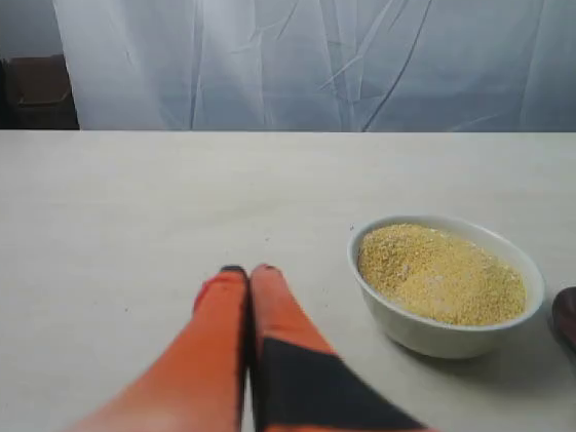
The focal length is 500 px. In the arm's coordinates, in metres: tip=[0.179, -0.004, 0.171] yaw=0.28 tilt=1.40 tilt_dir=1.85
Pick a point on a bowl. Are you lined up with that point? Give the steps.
Bowl: at (445, 287)
Spot straight below the gripper: below the image
Error right in the image ≈ 0.130 m
Error up in the image ≈ 0.167 m
Image right, in the arm's axes = (cos(yaw), sin(yaw)) = (cos(0.28), sin(0.28)) = (0.961, 0.276)
Image up, in the arm's axes = (-sin(yaw), cos(yaw)) = (-0.276, 0.961)
Move = error right * image right + error up * image up = 0.130 * (0.961, 0.276) + 0.167 * (-0.276, 0.961) = (0.079, 0.196) m
Goal = tip + move = (0.179, -0.004) + (0.079, 0.196) = (0.258, 0.192) m
Length of the move = sqrt(0.079^2 + 0.196^2) = 0.211 m
Lined up (within 0.02 m)? 0.211 >= 0.02, so no
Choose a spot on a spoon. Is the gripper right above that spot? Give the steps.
Spoon: at (566, 318)
Spot straight below the gripper: below the image
Error right in the image ≈ 0.221 m
Error up in the image ≈ 0.169 m
Image right, in the arm's axes = (cos(yaw), sin(yaw)) = (cos(0.28), sin(0.28)) = (0.961, 0.276)
Image up, in the arm's axes = (-sin(yaw), cos(yaw)) = (-0.276, 0.961)
Move = error right * image right + error up * image up = 0.221 * (0.961, 0.276) + 0.169 * (-0.276, 0.961) = (0.166, 0.223) m
Goal = tip + move = (0.179, -0.004) + (0.166, 0.223) = (0.345, 0.219) m
Length of the move = sqrt(0.166^2 + 0.223^2) = 0.278 m
Lined up (within 0.02 m)? 0.278 >= 0.02, so no
